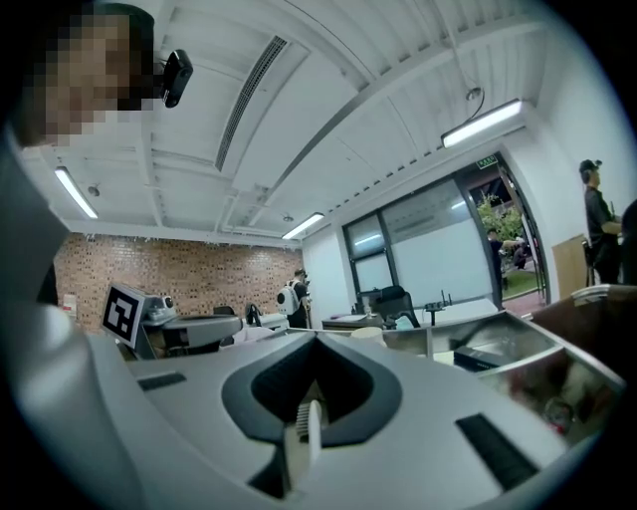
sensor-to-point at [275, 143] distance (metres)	1.23
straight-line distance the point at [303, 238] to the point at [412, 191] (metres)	2.94
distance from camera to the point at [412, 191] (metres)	2.54
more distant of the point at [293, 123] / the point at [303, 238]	point at [303, 238]
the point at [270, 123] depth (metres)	1.01
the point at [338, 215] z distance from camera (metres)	3.34
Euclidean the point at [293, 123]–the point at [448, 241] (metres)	2.83
